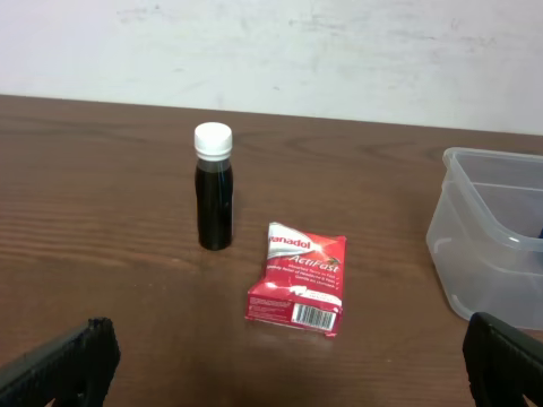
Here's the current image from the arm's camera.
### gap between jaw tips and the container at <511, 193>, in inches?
12.8 in

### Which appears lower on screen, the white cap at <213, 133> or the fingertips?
The fingertips

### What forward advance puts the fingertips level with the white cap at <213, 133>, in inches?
8.2 in

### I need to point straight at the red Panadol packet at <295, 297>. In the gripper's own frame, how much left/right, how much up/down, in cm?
Right: 1.0 cm, down: 10.6 cm

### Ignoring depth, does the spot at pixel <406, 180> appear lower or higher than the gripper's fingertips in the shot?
Higher

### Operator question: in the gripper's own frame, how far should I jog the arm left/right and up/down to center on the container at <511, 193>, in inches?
Right: 8.3 in, down: 2.6 in

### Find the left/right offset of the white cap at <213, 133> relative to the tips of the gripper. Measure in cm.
Left: 5.3 cm

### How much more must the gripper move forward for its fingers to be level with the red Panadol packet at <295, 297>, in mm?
139 mm

